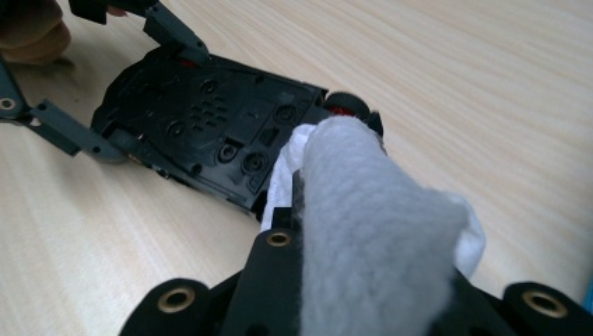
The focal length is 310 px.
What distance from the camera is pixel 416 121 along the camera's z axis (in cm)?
18.2

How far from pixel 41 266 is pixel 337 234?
146mm

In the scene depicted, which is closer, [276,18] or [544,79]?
[544,79]

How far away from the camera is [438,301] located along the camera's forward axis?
2.18 inches

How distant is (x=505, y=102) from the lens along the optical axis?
18.9cm

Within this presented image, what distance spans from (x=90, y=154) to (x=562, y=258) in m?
0.221

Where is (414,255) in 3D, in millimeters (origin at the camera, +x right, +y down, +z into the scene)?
(24, 18, 62)

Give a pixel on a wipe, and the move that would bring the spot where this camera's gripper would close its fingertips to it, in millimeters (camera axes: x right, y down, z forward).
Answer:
(364,224), offset (6, 6, -46)

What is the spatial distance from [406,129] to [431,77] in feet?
0.171

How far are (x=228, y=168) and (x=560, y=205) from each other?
162 mm

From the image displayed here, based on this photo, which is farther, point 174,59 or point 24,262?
point 174,59

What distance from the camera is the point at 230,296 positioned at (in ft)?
0.214

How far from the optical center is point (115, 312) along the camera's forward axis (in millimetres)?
126

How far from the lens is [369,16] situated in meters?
0.246

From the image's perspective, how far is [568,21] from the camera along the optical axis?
0.776 feet

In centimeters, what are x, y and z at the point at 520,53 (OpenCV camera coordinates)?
(16.1, -8.1, 21.5)

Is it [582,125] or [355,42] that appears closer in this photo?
[582,125]

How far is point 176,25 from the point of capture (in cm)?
16.8
